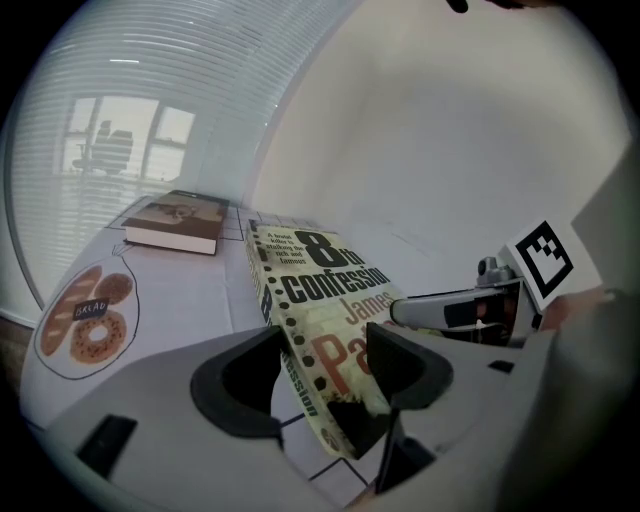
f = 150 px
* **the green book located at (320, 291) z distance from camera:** 133 mm
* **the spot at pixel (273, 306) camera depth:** 97 mm
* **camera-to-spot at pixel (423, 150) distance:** 319 mm
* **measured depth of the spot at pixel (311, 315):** 99 mm
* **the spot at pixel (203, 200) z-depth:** 299 mm
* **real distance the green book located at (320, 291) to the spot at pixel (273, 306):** 48 mm
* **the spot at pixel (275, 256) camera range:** 136 mm
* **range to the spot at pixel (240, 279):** 201 mm
